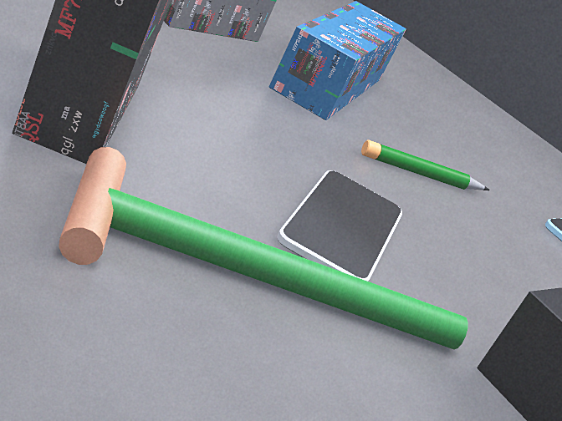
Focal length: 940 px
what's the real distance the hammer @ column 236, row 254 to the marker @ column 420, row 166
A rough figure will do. About 34 centimetres
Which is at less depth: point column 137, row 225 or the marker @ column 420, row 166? Point column 137, row 225
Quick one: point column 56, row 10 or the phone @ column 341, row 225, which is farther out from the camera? The phone @ column 341, row 225
